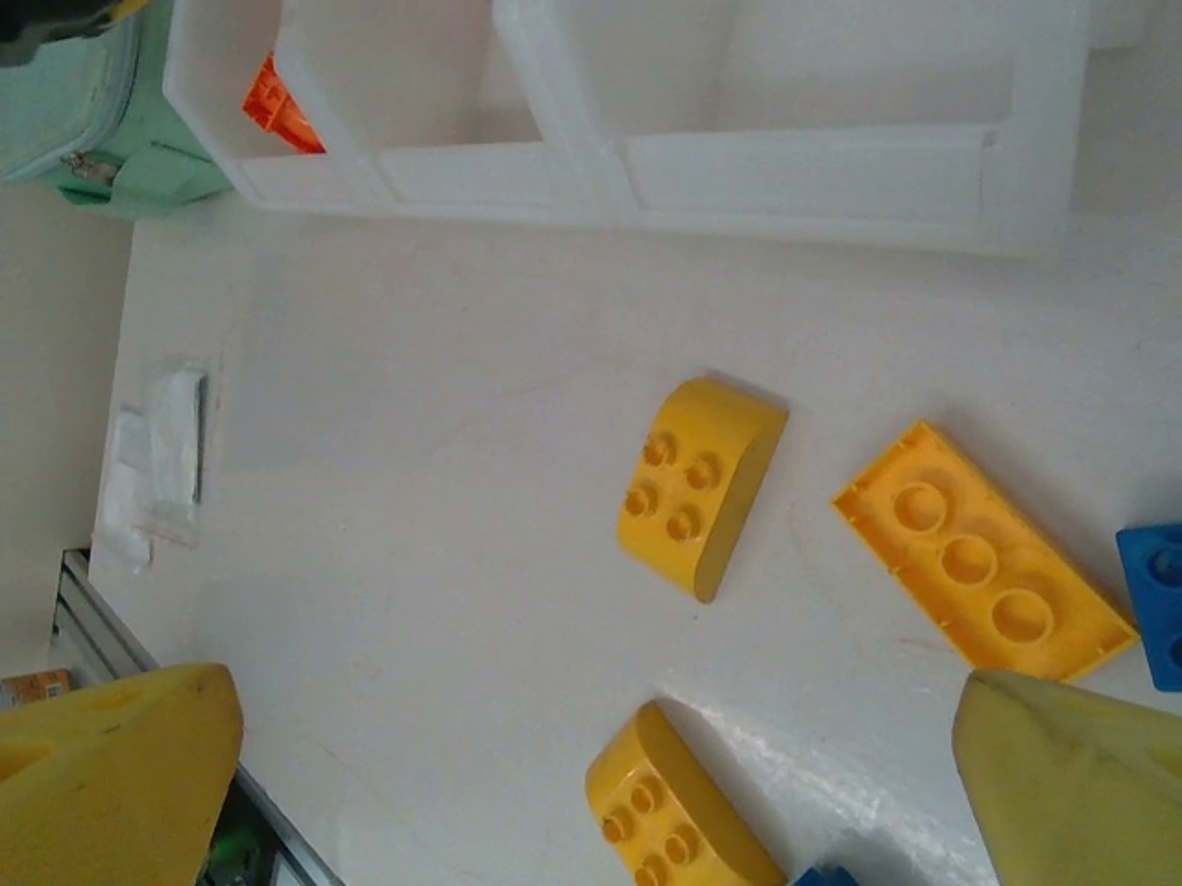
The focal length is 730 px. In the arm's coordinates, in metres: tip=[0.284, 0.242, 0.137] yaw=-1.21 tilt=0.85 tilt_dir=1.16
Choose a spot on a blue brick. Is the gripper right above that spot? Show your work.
Blue brick: pixel (1151, 549)
Where the gripper would land: (895, 603)
Gap right in the picture ≈ 0.055 m
Gap up in the picture ≈ 0.018 m
Picture right, in the arm's axes = (cos(yaw), sin(yaw)) = (cos(-1.21), sin(-1.21)) = (0.353, -0.936)
Picture up, in the arm's axes = (-sin(yaw), cos(yaw)) = (0.936, 0.353)
Move = gap right · picture right + gap up · picture up = 0.055 · (0.353, -0.936) + 0.018 · (0.936, 0.353) = (0.036, -0.045) m
Goal = tip + move = (0.284, 0.242) + (0.036, -0.045) = (0.320, 0.197) m
Distance to move = √(0.036² + (-0.045)²) = 0.058 m
Lined up (within 0.02 m)? 0.058 ≥ 0.02, so no
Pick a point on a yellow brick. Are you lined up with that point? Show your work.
Yellow brick: pixel (711, 442)
Where the gripper would land: (895, 603)
Gap right in the picture ≈ -0.045 m
Gap up in the picture ≈ 0.044 m
Picture right, in the arm's axes = (cos(yaw), sin(yaw)) = (cos(-1.21), sin(-1.21)) = (0.353, -0.936)
Picture up, in the arm's axes = (-sin(yaw), cos(yaw)) = (0.936, 0.353)
Move = gap right · picture right + gap up · picture up = -0.045 · (0.353, -0.936) + 0.044 · (0.936, 0.353) = (0.025, 0.058) m
Goal = tip + move = (0.284, 0.242) + (0.025, 0.058) = (0.309, 0.300) m
Distance to move = √(0.025² + 0.058²) = 0.063 m
Lined up (within 0.02 m)? 0.063 ≥ 0.02, so no
